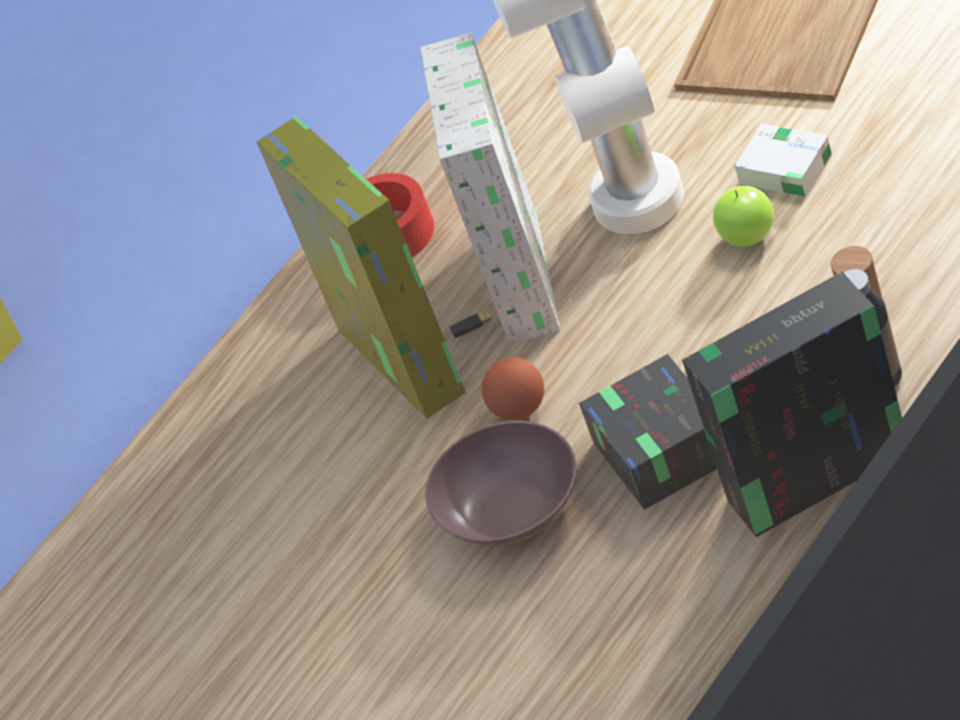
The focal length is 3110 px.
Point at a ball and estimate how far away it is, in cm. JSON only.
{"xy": [512, 388], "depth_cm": 325.1}
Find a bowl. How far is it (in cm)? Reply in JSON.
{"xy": [501, 483], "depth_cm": 323.7}
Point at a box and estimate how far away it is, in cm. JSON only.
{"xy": [650, 431], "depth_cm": 314.9}
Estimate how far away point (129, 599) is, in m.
3.272
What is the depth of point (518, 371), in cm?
325.7
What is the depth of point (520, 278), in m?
3.311
